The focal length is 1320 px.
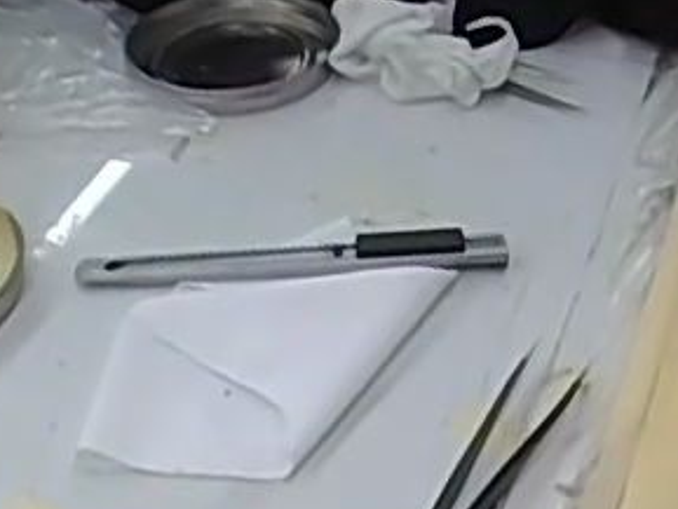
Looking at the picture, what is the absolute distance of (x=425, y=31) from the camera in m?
0.468

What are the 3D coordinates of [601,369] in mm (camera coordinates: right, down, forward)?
(69, 30, 355)

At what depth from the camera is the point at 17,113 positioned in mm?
461

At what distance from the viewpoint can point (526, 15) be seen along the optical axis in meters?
0.488

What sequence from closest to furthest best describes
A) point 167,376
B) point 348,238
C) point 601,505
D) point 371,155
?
point 601,505 < point 167,376 < point 348,238 < point 371,155

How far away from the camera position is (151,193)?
427 millimetres

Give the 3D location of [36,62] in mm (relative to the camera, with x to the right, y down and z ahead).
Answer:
(-113, -72, 487)

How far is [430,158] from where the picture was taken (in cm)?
44.0

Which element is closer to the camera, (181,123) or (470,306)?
(470,306)

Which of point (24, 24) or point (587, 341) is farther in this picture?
point (24, 24)

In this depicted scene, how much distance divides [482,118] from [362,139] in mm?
41

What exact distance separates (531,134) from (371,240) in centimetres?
8.5

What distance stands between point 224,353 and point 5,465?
0.217 feet

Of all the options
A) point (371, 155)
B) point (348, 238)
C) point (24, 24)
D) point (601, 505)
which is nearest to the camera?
point (601, 505)

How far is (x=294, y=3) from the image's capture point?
0.512 m

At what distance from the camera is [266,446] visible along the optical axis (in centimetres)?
33.4

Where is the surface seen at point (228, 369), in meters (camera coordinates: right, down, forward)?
(-0.030, 0.031, 0.358)

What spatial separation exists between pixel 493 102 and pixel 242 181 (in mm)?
95

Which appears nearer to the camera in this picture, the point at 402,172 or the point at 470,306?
the point at 470,306

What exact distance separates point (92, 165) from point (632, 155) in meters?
0.178

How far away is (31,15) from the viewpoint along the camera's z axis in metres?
0.508

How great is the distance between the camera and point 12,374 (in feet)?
1.214

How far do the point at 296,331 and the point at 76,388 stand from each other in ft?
0.204
